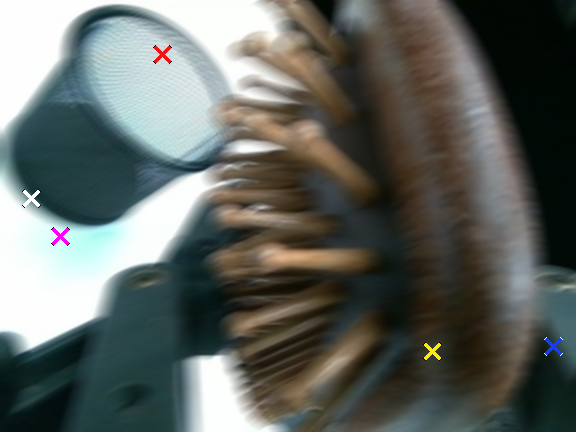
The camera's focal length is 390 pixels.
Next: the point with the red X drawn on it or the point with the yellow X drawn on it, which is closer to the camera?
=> the point with the yellow X drawn on it
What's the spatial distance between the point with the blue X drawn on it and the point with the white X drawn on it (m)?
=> 0.250m
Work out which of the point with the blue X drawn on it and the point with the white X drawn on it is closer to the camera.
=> the point with the blue X drawn on it
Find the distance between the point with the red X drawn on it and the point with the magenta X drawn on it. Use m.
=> 0.121m
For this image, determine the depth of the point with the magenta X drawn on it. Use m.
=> 0.232m
